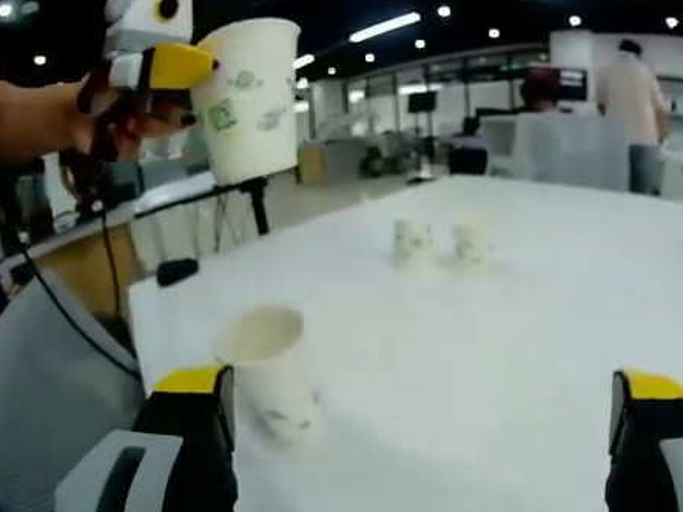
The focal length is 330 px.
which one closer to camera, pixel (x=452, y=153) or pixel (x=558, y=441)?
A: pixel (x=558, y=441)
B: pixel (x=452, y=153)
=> A
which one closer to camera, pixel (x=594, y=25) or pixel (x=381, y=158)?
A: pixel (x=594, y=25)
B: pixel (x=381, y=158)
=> A
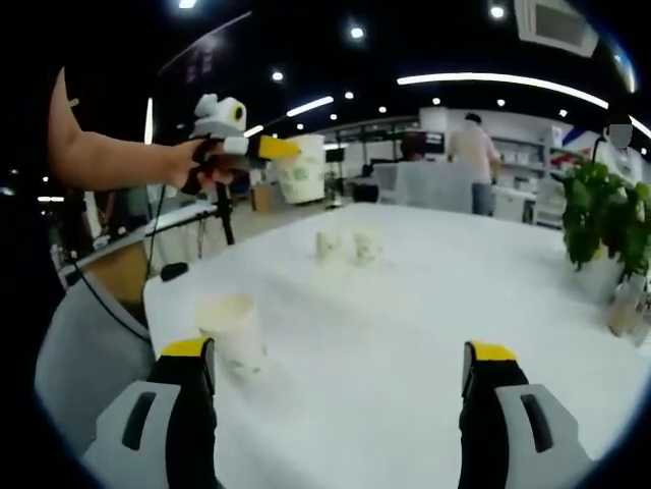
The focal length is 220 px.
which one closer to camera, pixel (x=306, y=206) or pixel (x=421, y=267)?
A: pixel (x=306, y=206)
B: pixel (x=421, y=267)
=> B
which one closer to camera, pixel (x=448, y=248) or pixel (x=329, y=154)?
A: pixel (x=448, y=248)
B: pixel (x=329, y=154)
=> A
